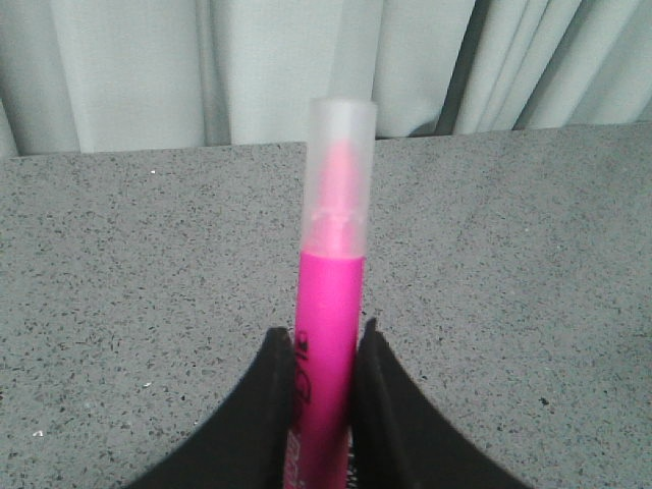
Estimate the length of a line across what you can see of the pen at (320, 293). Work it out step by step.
Physical span ~ 1.3 cm
Opposite edges: (297, 292), (361, 297)
Apparent span = sqrt((361 - 297)**2 + (297 - 292)**2) = 64 px
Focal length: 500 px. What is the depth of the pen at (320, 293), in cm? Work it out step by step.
Depth = focal length * physical span / apparent span = 500 * 1.3 / 64 = 10.2 cm
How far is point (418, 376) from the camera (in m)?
0.292
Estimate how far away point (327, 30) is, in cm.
36.2
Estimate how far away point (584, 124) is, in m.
0.620
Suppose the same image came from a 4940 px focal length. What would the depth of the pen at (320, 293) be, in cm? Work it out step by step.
Depth = focal length * physical span / apparent span = 4940 * 1.3 / 64 = 100.3 cm
